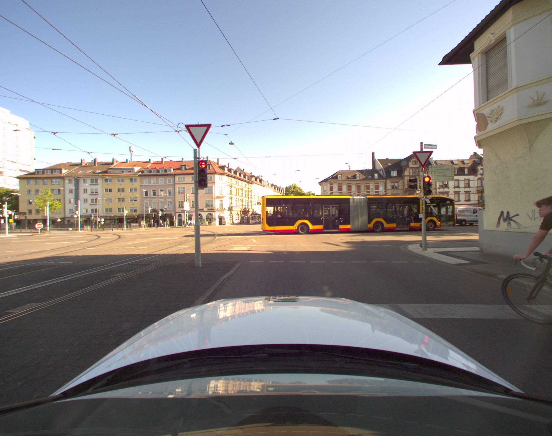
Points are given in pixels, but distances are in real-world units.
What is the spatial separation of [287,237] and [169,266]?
969cm

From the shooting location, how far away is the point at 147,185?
58.9 metres

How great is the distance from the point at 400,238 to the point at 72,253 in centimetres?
1763

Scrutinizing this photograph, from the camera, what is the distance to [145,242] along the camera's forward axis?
528 inches

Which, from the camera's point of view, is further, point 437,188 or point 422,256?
point 437,188

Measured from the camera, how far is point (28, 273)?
5908 mm

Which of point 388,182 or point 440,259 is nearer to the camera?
point 440,259

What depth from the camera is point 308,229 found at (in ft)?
56.9

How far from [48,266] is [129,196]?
205ft

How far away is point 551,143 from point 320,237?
33.8 ft

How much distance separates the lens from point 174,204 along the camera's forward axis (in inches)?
2306

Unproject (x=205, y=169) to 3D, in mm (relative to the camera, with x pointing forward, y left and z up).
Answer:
(6384, 2113, 1451)

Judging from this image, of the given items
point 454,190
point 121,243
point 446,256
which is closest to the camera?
point 446,256

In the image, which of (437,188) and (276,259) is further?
(437,188)

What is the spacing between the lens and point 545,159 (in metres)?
5.64

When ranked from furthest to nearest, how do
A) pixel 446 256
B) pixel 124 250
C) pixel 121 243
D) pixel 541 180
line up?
1. pixel 121 243
2. pixel 124 250
3. pixel 446 256
4. pixel 541 180

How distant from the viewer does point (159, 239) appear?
15.6 metres

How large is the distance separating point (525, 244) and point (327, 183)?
5680 centimetres

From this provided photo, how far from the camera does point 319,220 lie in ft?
65.5

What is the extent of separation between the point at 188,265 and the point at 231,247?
380 centimetres

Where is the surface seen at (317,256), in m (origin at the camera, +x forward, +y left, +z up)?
(7.93, -1.58, -1.42)

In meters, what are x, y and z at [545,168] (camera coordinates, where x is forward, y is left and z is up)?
(5.65, -7.41, 1.35)

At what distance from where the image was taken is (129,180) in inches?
2372
